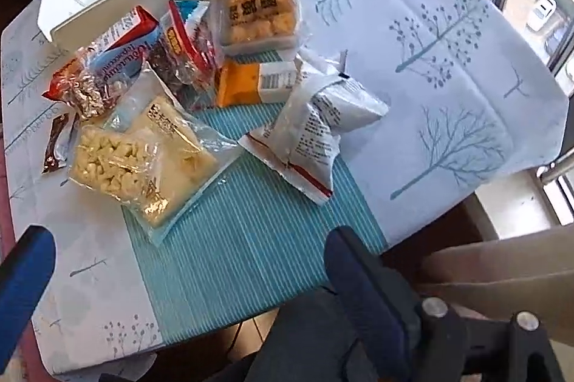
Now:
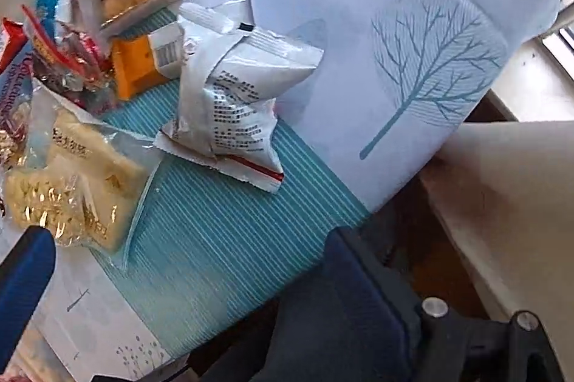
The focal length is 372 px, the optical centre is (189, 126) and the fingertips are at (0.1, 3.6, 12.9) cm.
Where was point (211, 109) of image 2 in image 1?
[306, 119]
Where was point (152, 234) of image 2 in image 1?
[197, 221]
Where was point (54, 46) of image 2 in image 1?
[186, 40]
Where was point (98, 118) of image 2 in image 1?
[189, 112]
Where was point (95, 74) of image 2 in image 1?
[207, 76]
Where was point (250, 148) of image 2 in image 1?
[320, 160]
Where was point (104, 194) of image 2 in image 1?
[173, 173]
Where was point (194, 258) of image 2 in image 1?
[228, 249]
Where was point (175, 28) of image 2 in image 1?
[287, 63]
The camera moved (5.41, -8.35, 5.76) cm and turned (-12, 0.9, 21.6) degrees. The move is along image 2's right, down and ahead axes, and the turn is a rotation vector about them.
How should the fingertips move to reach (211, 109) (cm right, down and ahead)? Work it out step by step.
Match in image 1: (306, 119)
Lens distortion: small
Without the rotation = (306, 119) rotated by (12, -0.9, -21.6) degrees = (278, -2)
Shift in y = -2 - 109 = -111 px
Pixels from centre = -2 - 126 = -128 px
Depth = (focal length * move down - pixels from centre * move ahead) / shift = (372 * (-8.35) - (-128) * 5.76) / (-111) = (-3106.2 - (-737.28)) / (-111) = -2368.92 / (-111) = 21.3 cm
Right of the camera = (x - centre x) * depth / focal length = (211 - 189) * 21.3 / 372 = 1.3 cm
Down from the camera = (y - centre y) * depth / focal length = (109 - 126) * 21.3 / 372 = -1.0 cm
Offset = (right, down, depth) - fingertips = (1.3, -1.0, 21.3) - (0.1, 3.6, 12.9) = (1.2, -4.6, 8.4) cm
Between the fingers? no
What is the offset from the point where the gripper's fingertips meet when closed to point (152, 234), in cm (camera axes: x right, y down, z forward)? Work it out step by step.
Match in image 1: (197, 221)
Lens distortion: small
Without the rotation = (197, 221) rotated by (12, -0.9, -21.6) degrees = (210, 135)
Shift in y = 135 - 234 = -99 px
Pixels from centre = 135 - 126 = 9 px
Depth = (focal length * move down - pixels from centre * move ahead) / shift = (372 * (-8.35) - 9 * 5.76) / (-99) = (-3106.2 - 51.84) / (-99) = -3158.04 / (-99) = 31.9 cm
Right of the camera ~ -3.3 cm
Down from the camera ~ 9.6 cm
Offset = (right, down, depth) - fingertips = (-3.3, 9.6, 31.9) - (0.1, 3.6, 12.9) = (-3.4, 6.0, 19.0) cm
Between the fingers? no
